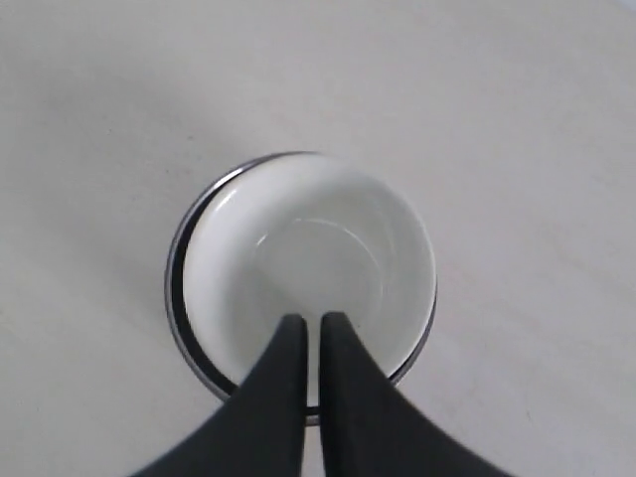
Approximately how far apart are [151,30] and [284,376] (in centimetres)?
38.9

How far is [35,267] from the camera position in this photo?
1.072 feet

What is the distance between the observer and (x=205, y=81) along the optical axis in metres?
0.39

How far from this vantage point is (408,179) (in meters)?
0.38

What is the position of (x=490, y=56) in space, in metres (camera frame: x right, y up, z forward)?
(0.149, 0.139, 0.425)

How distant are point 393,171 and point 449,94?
0.291ft

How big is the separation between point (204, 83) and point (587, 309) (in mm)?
330

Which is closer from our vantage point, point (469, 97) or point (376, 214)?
point (376, 214)

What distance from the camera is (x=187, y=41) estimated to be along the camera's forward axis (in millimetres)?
404

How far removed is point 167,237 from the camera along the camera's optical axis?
342mm

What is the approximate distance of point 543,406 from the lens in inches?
12.53

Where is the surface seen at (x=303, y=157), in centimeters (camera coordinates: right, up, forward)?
(-0.7, 3.4, 27.7)

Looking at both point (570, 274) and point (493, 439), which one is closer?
point (493, 439)

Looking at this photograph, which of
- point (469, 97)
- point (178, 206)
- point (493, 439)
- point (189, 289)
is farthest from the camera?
point (469, 97)

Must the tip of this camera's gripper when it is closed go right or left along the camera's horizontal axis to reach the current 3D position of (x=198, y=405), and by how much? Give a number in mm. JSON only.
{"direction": "left", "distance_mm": 72}

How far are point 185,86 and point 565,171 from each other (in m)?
0.31

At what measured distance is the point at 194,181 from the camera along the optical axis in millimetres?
359

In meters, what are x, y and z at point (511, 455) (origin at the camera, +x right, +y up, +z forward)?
(0.120, -0.147, 0.306)

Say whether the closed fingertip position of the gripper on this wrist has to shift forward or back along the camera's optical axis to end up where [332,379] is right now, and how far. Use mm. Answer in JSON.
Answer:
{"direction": "back", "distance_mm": 33}

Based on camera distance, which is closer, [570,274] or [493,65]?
[570,274]

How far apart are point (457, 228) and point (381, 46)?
171mm

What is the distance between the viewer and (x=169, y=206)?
350 mm

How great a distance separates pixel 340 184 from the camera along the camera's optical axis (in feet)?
0.92

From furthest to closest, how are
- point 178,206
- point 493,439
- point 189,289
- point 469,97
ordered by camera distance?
point 469,97
point 178,206
point 493,439
point 189,289

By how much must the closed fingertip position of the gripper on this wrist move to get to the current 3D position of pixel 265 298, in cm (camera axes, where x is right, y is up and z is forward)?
(-3.3, -2.1, 20.3)

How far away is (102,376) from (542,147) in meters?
0.36

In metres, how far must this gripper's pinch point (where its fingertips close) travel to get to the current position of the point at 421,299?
0.14
